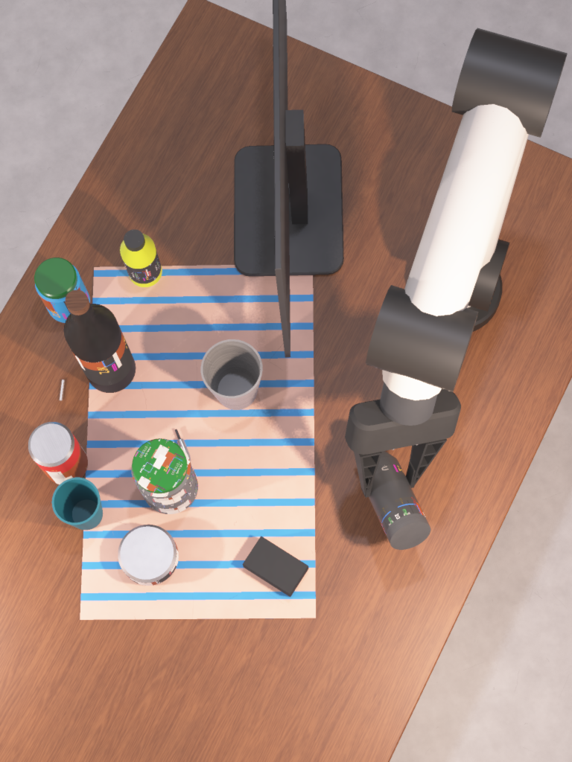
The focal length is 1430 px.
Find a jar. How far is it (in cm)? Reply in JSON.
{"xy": [164, 475], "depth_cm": 198.3}
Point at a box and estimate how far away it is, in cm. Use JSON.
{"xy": [275, 566], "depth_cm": 205.5}
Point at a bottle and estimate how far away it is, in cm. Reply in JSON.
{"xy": [398, 505], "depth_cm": 194.6}
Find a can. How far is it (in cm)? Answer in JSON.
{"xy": [57, 452], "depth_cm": 201.9}
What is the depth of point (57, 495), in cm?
204.3
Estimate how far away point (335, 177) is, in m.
2.25
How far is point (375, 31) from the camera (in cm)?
304.4
